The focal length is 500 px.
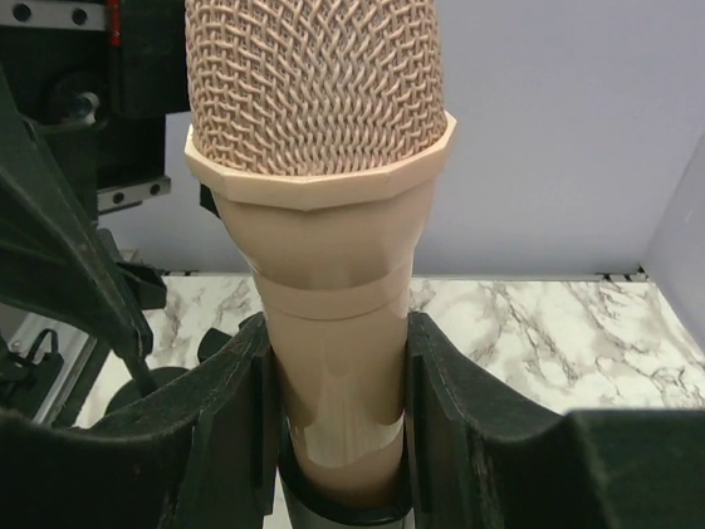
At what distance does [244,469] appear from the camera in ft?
0.295

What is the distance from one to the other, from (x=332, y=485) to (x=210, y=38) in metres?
0.112

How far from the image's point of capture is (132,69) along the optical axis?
20.5 cm

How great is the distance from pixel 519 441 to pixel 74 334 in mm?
662

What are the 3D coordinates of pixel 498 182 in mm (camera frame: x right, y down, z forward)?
(189, -106, 633)

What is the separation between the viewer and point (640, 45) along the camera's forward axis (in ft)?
1.717

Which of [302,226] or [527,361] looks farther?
[527,361]

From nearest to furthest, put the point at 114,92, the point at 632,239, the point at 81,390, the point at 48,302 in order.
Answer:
the point at 48,302 < the point at 114,92 < the point at 81,390 < the point at 632,239

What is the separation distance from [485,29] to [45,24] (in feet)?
1.485

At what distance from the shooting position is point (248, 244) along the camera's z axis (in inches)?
3.68

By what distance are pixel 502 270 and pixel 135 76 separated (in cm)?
61.3

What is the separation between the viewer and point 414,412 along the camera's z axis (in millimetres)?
107

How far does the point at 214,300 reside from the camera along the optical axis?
65.0 cm

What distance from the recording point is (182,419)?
7.3cm

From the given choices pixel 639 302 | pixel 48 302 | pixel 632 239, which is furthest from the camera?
pixel 632 239

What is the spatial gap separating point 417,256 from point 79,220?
1.891ft

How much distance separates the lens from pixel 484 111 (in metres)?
0.572

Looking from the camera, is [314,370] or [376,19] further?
[314,370]

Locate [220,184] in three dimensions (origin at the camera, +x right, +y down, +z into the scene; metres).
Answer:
(-0.022, -0.014, 0.085)

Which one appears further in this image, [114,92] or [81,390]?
[81,390]

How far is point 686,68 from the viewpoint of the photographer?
53.8 centimetres

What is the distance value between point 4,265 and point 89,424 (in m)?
0.403

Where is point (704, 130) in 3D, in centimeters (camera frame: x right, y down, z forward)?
(43.1, -16.5, 58.4)
